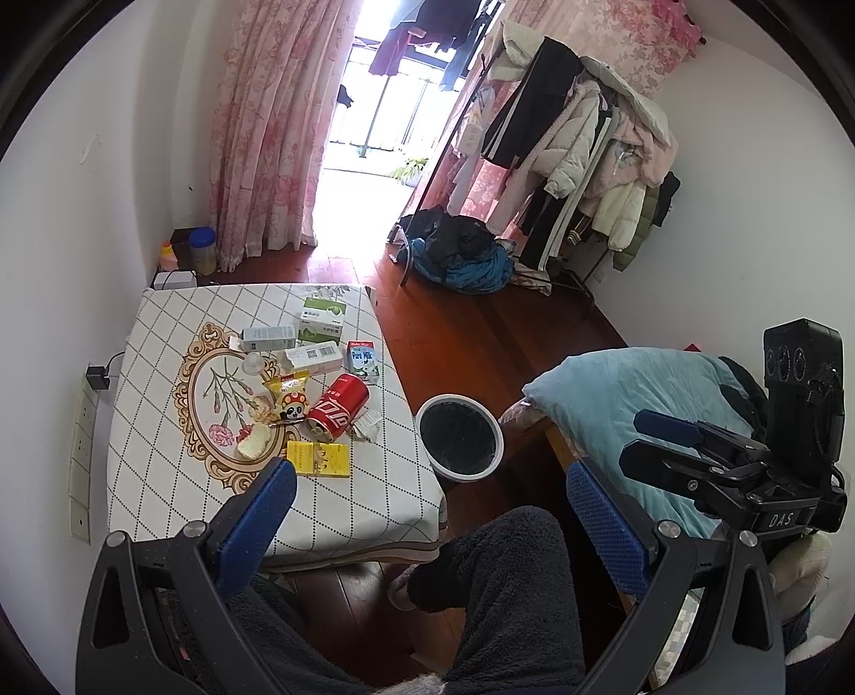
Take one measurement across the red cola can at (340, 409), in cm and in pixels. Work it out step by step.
Physical span ≈ 6.3 cm
Endpoints: (323, 394), (353, 420)
Span in pixels = √((353 - 323)² + (420 - 394)²) = 40 px
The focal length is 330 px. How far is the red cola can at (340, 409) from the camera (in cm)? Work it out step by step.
Distance from the camera = focal length × physical span / span in pixels = 330 × 6.3 / 40 = 52.0 cm
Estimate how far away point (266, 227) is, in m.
1.332
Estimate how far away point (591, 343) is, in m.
1.923
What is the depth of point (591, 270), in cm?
212.3
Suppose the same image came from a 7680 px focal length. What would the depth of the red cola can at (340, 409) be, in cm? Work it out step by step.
Distance from the camera = focal length × physical span / span in pixels = 7680 × 6.3 / 40 = 1209.6 cm
